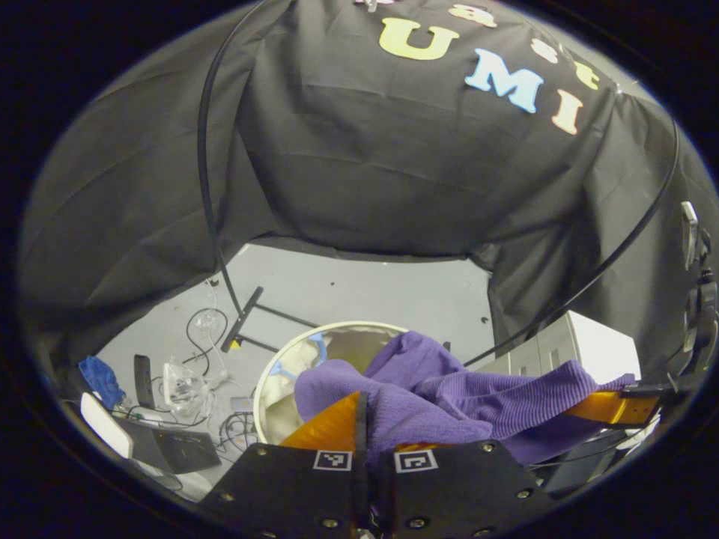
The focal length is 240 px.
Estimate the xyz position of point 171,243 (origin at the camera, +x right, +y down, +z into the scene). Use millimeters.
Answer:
(-809, -128, 782)

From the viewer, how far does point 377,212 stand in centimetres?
113.1

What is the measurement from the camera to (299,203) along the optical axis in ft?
3.650

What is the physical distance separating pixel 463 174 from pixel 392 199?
1.203 feet

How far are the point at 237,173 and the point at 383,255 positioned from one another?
2.968 feet

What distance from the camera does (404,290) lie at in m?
1.142

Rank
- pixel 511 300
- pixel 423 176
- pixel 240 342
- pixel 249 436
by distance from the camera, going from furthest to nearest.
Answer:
pixel 511 300 → pixel 423 176 → pixel 240 342 → pixel 249 436

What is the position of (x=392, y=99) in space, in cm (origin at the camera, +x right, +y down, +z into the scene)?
(12.4, -79.9, 73.8)

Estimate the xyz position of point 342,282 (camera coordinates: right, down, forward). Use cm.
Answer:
(-8.0, 7.0, 111.8)

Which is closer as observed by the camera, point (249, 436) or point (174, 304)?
point (249, 436)

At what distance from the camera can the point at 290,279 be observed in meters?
1.079

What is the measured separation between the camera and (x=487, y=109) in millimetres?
700

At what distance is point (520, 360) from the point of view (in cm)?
53.9

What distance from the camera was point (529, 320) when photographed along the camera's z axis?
1.001 m

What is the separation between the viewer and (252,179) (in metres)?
0.961

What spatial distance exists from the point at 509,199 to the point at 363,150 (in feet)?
2.554

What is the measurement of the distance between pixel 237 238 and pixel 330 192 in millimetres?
542

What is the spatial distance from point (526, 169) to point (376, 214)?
0.822m

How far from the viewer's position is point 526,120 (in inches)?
26.58

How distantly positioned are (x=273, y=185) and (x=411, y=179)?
652 millimetres

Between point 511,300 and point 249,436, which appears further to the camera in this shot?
point 511,300

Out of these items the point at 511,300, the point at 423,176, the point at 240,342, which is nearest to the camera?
the point at 240,342
